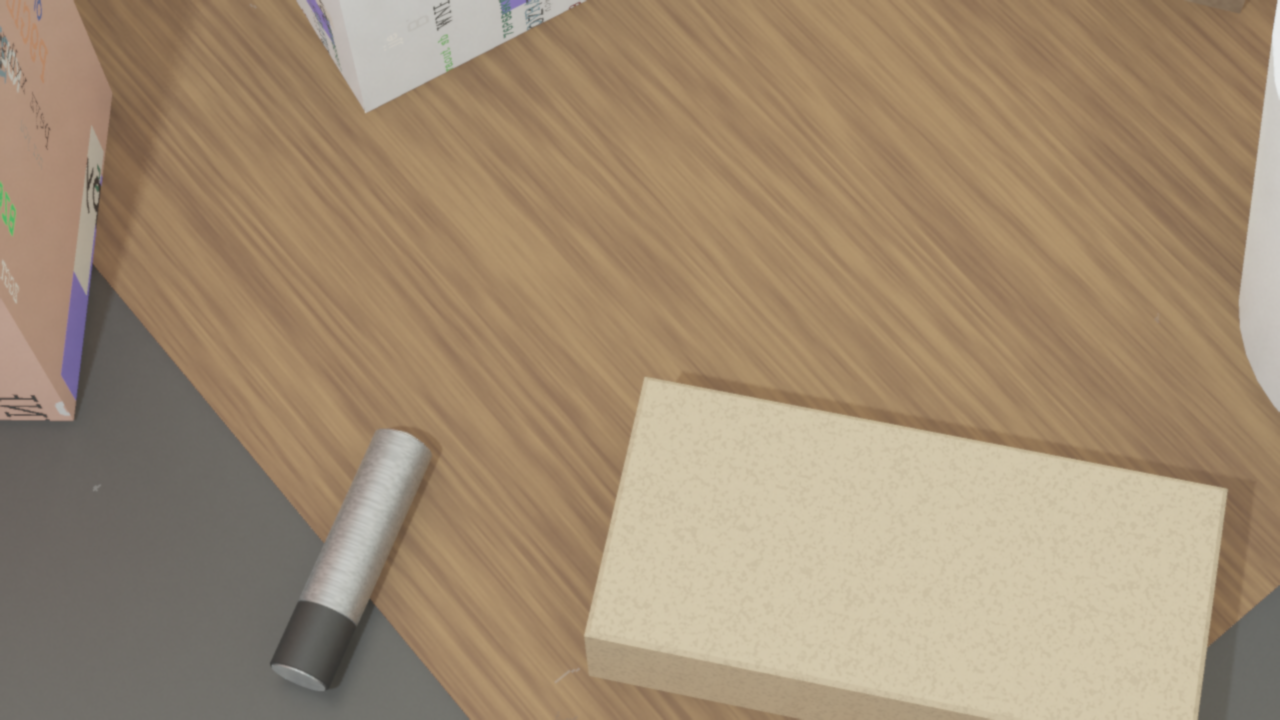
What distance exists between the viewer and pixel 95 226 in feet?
1.462

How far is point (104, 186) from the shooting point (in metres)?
0.450

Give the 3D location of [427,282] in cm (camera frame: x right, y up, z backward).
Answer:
(-3.7, 1.4, -44.2)

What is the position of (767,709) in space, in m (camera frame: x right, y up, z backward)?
(0.021, -0.057, -0.408)

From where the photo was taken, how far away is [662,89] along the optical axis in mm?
456

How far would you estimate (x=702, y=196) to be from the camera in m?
0.448

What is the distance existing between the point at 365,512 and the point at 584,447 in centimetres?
4.0

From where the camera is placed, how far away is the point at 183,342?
438 millimetres

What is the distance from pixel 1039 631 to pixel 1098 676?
0.037 ft

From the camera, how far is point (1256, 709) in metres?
0.410

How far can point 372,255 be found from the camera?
44.4cm

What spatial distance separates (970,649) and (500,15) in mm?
145

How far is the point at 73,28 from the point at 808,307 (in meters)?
0.135

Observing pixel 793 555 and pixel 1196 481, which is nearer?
pixel 793 555

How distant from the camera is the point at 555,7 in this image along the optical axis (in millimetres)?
459

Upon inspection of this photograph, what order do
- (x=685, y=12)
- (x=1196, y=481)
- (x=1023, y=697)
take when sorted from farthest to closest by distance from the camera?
(x=685, y=12), (x=1196, y=481), (x=1023, y=697)

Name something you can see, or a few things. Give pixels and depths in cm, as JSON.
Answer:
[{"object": "battery", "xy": [351, 560], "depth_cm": 41.1}]

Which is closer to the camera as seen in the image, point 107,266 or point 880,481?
point 880,481
